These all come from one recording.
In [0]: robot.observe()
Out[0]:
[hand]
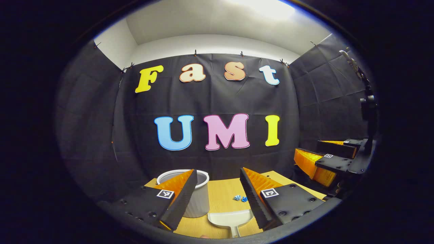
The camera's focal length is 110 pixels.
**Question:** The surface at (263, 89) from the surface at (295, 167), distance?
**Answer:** Close to 98.8 centimeters.

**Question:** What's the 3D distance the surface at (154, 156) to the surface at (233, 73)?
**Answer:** Roughly 113.9 centimeters in a straight line.

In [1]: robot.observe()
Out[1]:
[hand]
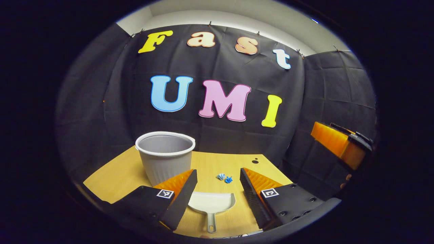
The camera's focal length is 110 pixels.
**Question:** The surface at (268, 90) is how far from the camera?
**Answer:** Looks like 77.8 centimeters.

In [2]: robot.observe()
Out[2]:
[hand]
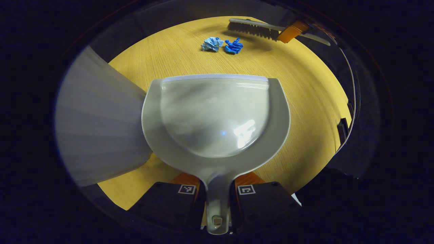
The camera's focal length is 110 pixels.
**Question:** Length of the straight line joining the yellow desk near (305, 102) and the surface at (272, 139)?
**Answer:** Around 18.1 centimeters.

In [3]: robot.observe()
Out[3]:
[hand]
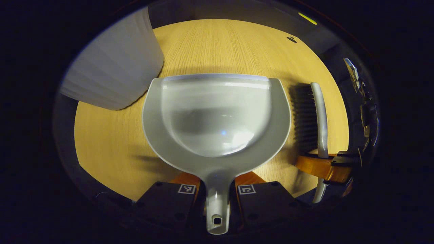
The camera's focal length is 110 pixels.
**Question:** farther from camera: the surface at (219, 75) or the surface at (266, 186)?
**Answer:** The surface at (219, 75) is the more distant one.

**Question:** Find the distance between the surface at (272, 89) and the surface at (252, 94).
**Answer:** Somewhere around 3.3 centimeters.

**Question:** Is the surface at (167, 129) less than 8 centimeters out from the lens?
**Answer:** nope

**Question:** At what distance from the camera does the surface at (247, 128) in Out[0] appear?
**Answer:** I'd estimate 86.5 centimeters.

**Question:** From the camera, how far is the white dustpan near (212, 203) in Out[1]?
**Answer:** I'd say 33.6 centimeters.

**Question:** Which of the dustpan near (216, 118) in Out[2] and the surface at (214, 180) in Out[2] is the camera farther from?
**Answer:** The dustpan near (216, 118) in Out[2], it's more distant.

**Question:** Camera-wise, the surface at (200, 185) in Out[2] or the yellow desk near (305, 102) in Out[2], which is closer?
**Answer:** I'd say the surface at (200, 185) in Out[2].

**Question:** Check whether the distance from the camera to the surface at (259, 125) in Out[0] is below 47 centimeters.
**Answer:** nope

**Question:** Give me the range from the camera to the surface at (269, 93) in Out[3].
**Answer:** Looks like 13.2 centimeters.

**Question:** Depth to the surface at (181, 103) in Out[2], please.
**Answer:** About 15.4 centimeters.

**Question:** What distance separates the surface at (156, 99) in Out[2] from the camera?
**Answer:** 14.5 centimeters, roughly.

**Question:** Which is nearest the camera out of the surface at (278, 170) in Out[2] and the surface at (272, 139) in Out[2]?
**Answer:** The surface at (272, 139) in Out[2] is nearer the lens.

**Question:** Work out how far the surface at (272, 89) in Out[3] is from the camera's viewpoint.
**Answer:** Depth: 12.9 centimeters.

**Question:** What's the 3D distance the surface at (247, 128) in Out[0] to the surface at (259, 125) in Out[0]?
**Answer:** Looks like 11.7 centimeters.

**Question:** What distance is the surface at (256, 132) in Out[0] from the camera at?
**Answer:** It's about 86.2 centimeters away.

